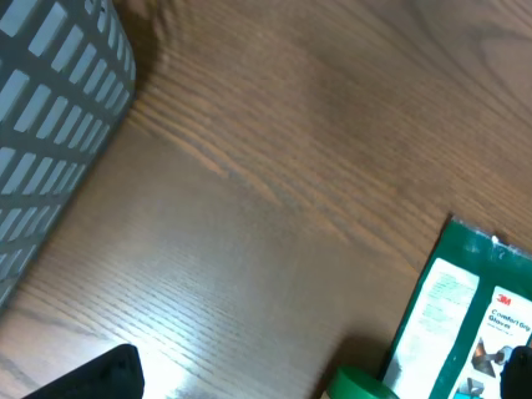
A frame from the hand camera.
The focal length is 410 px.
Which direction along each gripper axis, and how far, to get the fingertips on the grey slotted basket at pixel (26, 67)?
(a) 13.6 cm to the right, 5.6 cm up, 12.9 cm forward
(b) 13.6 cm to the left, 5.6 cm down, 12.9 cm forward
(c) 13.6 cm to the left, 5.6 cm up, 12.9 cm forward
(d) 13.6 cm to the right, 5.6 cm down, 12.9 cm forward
(c)
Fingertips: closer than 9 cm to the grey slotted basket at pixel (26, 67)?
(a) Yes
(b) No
(b)
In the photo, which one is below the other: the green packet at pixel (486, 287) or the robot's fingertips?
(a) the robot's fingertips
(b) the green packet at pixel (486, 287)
(a)
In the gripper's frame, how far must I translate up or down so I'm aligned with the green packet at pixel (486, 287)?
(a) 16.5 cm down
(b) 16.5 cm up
(a)
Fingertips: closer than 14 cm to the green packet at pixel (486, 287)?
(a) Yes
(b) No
(b)
